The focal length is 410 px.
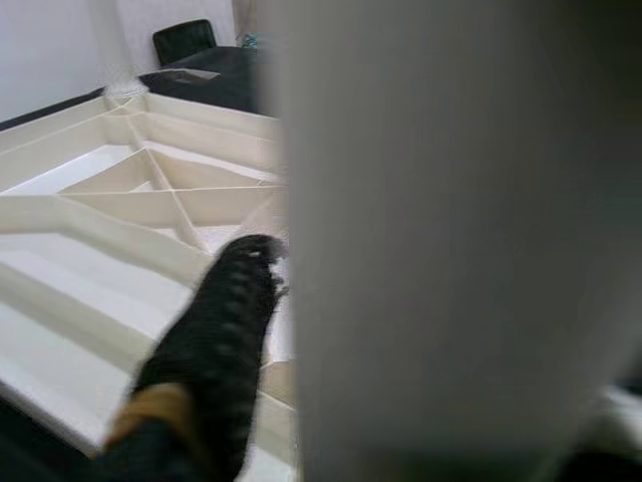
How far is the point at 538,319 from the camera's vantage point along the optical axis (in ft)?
0.218

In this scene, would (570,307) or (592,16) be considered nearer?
(592,16)

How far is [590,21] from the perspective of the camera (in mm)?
41

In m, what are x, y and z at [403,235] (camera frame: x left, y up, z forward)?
(-0.013, 0.000, 0.065)

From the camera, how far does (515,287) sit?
0.213 feet

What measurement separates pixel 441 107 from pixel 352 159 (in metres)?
0.015

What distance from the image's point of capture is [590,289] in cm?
6.1

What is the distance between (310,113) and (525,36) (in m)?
0.029

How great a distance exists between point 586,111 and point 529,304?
0.098 feet

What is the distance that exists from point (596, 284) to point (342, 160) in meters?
0.042

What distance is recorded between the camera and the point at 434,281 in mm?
67

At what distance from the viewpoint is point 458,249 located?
64 millimetres

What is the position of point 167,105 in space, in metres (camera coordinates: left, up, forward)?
(0.171, 0.143, 0.446)

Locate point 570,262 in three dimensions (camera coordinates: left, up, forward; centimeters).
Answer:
(-3.7, -0.4, 6.1)

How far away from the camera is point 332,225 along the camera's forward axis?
6.6 cm

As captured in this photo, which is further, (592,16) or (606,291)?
(606,291)

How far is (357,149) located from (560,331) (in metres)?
0.044

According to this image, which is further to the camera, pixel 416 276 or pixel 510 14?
pixel 416 276

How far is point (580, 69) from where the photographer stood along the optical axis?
5.1 cm

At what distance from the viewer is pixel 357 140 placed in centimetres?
6.1
